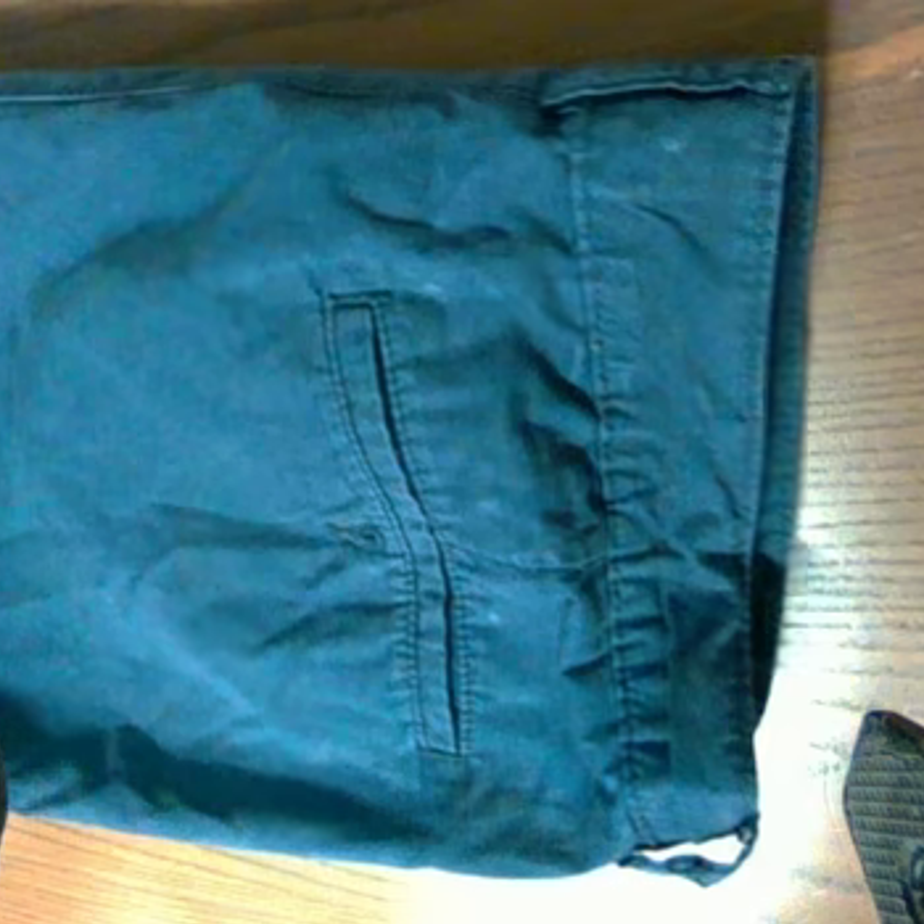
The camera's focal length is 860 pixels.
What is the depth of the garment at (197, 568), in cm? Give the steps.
Actual size ≈ 24.0 cm
Edge pixels: (197, 837), (199, 71)
Size in the image = √((199 - 197)² + (837 - 71)²) = 766 px
Depth = focal length · actual size / size in the image = 860 · 24.0 / 766 = 26.9 cm
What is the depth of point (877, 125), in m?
0.191
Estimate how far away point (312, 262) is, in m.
0.227
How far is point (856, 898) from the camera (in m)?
0.267
